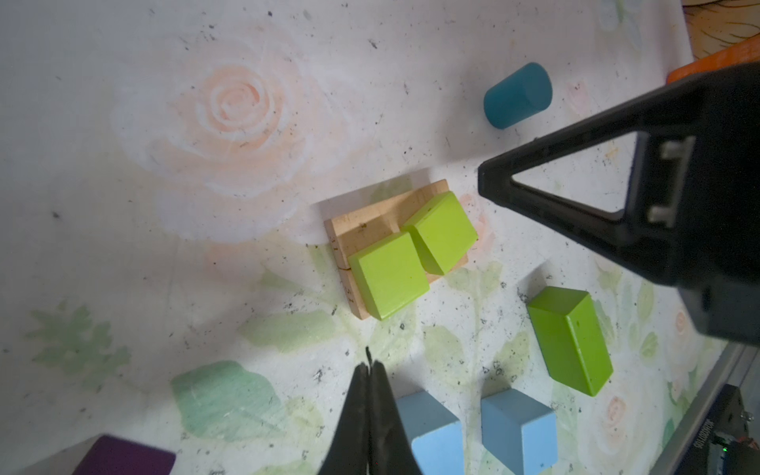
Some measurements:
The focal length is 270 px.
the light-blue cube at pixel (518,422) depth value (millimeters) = 154
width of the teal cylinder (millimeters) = 28
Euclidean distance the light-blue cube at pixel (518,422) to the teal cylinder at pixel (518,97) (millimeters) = 185
